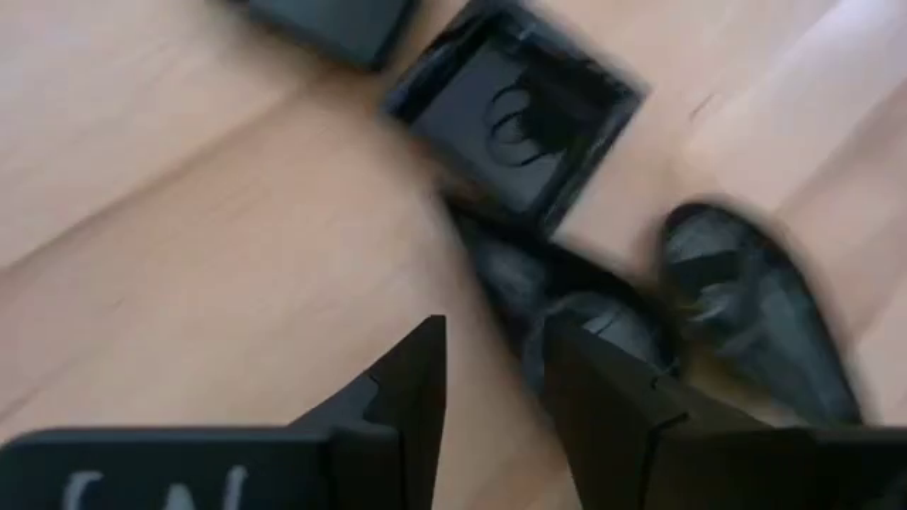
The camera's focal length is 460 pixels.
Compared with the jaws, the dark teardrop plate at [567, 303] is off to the right.
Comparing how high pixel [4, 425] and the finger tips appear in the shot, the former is lower.
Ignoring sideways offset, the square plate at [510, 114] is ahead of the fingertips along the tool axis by 0.05 meters.
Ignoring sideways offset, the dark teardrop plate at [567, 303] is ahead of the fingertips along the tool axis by 0.02 meters.
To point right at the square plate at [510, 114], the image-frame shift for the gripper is up.
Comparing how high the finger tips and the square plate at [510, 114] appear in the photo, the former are lower.
